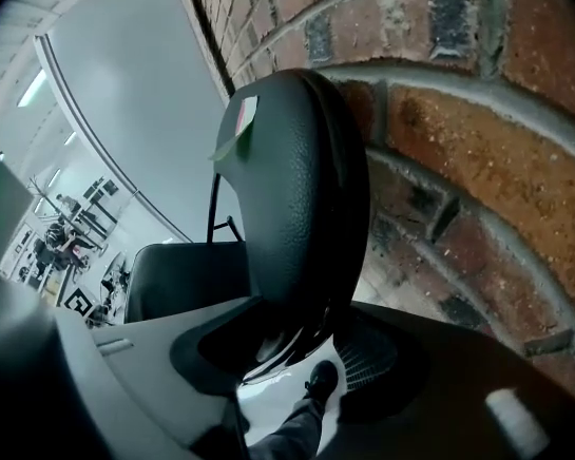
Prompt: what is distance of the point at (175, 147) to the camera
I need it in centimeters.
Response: 49.7cm

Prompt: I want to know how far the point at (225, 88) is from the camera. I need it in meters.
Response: 0.437m

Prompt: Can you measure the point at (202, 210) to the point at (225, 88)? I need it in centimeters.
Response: 53.8cm

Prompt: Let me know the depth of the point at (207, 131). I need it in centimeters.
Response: 51.2cm

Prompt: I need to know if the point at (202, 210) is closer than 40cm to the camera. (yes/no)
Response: No

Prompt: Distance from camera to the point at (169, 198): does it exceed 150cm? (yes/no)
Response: No

